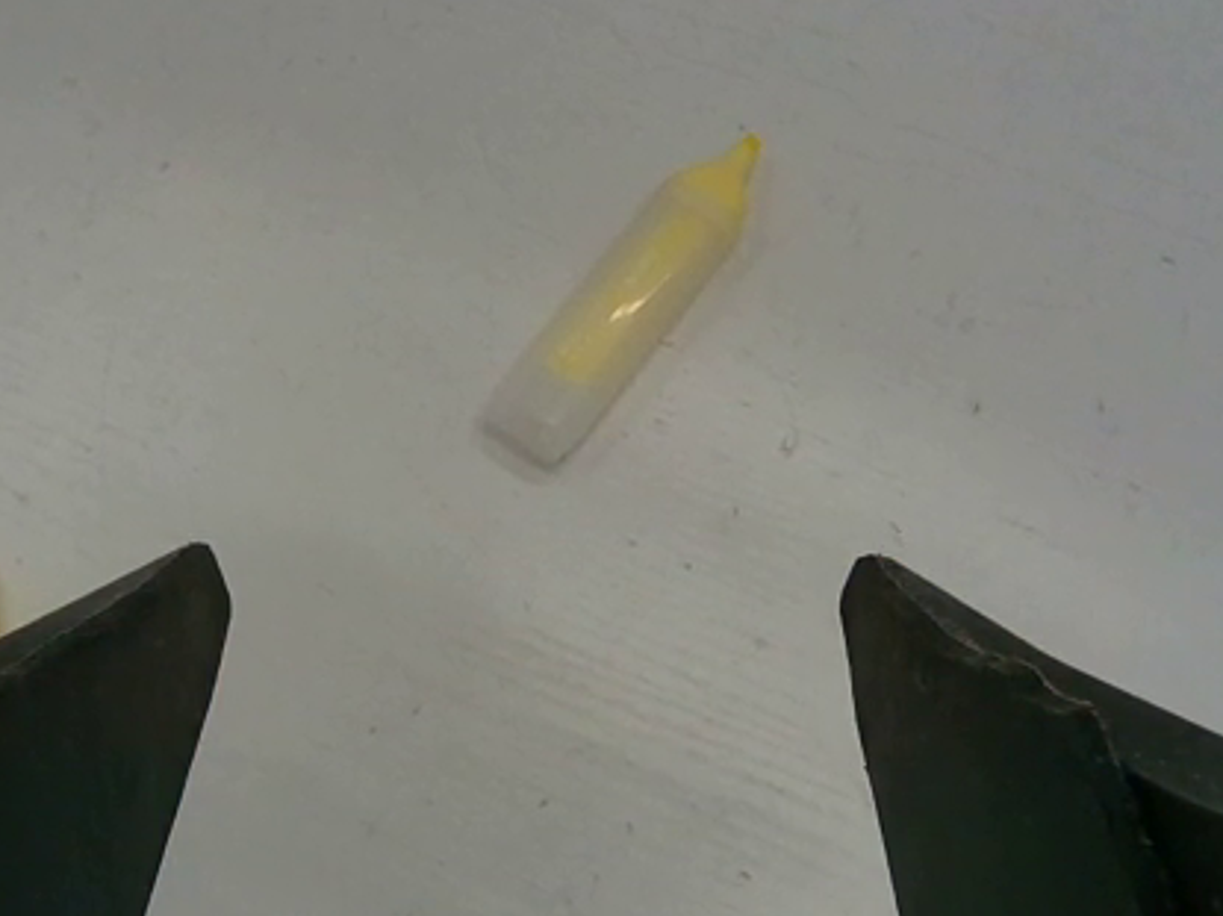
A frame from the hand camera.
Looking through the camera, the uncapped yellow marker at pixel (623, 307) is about eleven inches away.
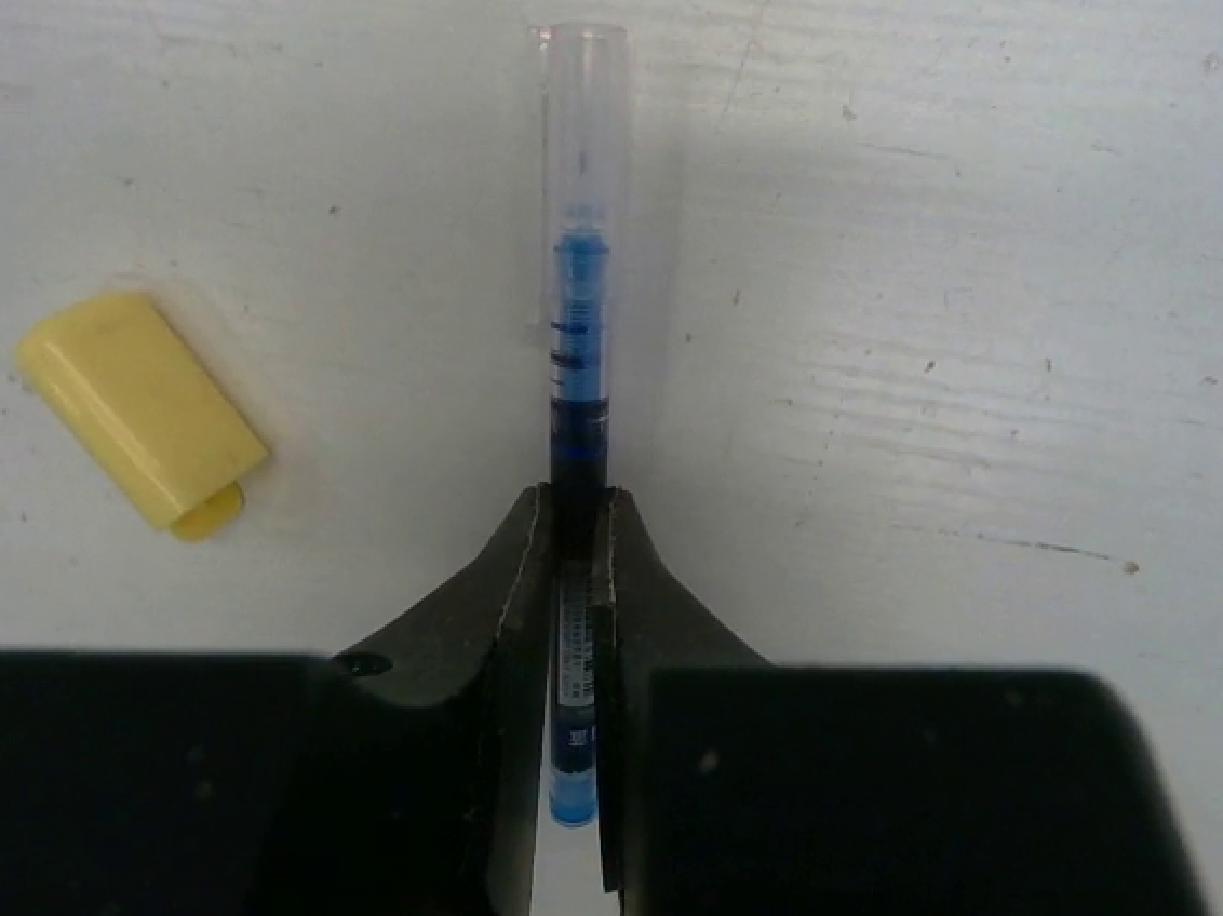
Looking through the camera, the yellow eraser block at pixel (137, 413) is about six inches away.
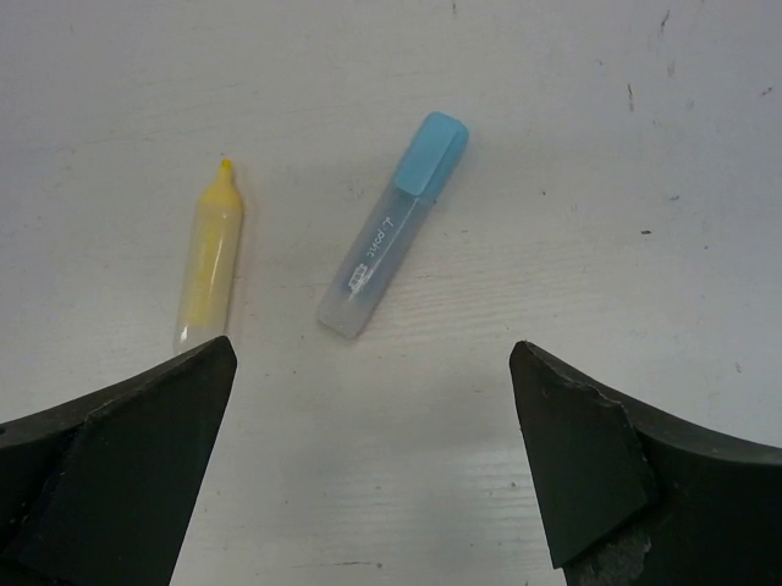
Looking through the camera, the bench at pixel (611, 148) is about nine inches away.
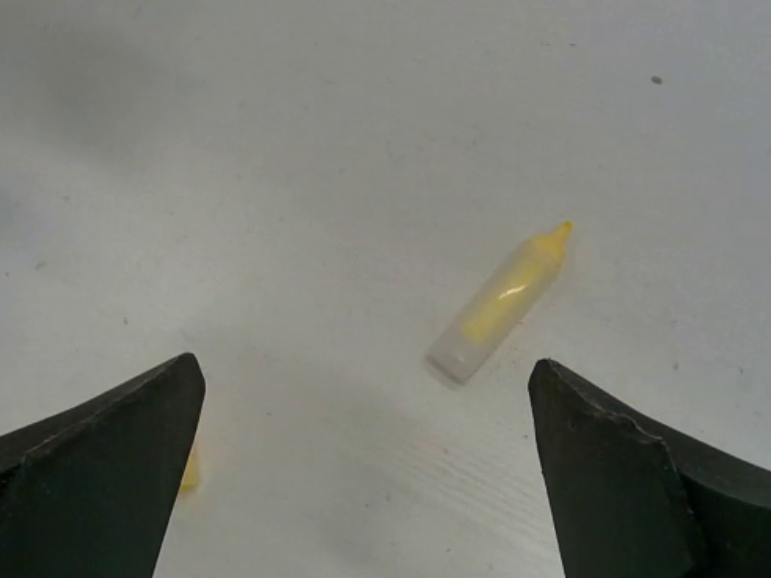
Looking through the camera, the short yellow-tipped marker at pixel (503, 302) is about twelve inches away.
